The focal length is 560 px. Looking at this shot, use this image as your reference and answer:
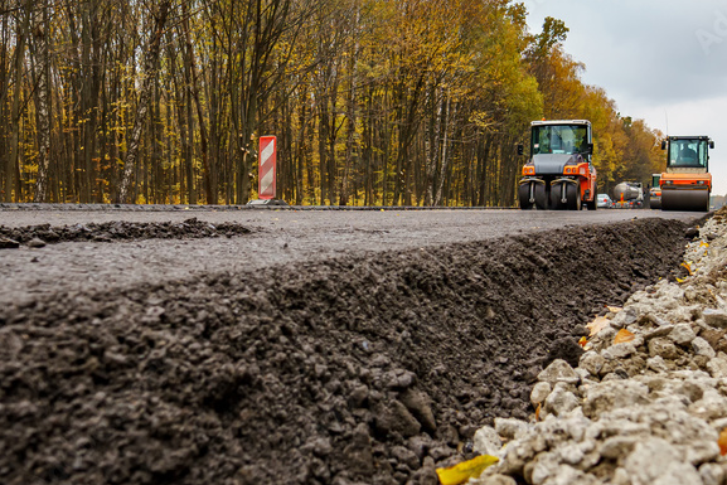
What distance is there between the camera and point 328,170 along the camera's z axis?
27916 mm

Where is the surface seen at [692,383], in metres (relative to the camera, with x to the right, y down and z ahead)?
(1.23, 0.53, 2.00)

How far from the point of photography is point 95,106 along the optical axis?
18926 millimetres

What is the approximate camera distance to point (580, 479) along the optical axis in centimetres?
145

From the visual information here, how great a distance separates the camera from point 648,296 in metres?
3.98

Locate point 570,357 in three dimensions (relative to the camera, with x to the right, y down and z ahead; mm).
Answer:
(989, 540, 2600)

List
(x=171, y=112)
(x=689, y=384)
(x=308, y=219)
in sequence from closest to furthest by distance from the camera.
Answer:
1. (x=689, y=384)
2. (x=308, y=219)
3. (x=171, y=112)

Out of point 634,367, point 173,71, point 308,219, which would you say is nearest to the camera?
point 634,367

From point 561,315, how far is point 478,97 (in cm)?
2474

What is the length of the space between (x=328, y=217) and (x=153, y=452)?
5.86 metres

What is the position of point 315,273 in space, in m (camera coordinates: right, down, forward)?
(-0.18, 0.12, 2.33)

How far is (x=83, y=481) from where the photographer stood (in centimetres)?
129

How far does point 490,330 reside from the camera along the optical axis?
9.39ft

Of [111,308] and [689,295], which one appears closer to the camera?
[111,308]

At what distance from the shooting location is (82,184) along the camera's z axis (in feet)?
68.1

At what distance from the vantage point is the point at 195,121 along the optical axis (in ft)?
95.0

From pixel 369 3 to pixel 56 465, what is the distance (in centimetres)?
2054

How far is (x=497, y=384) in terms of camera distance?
2.46m

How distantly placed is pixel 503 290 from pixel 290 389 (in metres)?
1.85

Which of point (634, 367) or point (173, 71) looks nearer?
point (634, 367)

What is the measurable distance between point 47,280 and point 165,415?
2.48 ft

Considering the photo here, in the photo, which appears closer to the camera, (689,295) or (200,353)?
(200,353)

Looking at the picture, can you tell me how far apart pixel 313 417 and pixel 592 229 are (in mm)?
4878
